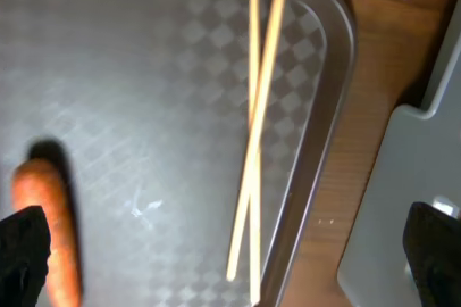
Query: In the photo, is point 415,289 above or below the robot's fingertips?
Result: In the photo, point 415,289 is below the robot's fingertips.
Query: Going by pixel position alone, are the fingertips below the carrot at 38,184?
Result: Yes.
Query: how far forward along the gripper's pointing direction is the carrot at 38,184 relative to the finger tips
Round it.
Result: 10 cm ahead.
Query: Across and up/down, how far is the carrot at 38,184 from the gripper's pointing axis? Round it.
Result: The gripper should go 11 cm left and 6 cm down.
